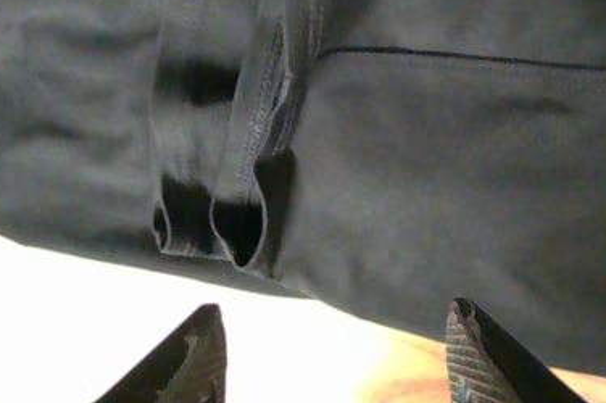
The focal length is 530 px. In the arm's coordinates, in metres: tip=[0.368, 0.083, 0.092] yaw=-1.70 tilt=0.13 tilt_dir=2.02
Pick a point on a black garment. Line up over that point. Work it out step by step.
Black garment: at (471, 81)
Where the gripper would land: (365, 107)
Error right in the image ~ 0.035 m
Error up in the image ~ 0.012 m
Image right, in the arm's axes = (cos(yaw), sin(yaw)) = (cos(-1.70), sin(-1.70)) = (-0.129, -0.992)
Image up, in the arm's axes = (-sin(yaw), cos(yaw)) = (0.992, -0.129)
Move = error right * image right + error up * image up = 0.035 * (-0.129, -0.992) + 0.012 * (0.992, -0.129) = (0.007, -0.036) m
Goal = tip + move = (0.368, 0.083) + (0.007, -0.036) = (0.375, 0.047) m
Distance to move = sqrt(0.007**2 + (-0.036)**2) = 0.037 m
Lined up to begin with (within 0.02 m)? 0.037 >= 0.02, so no
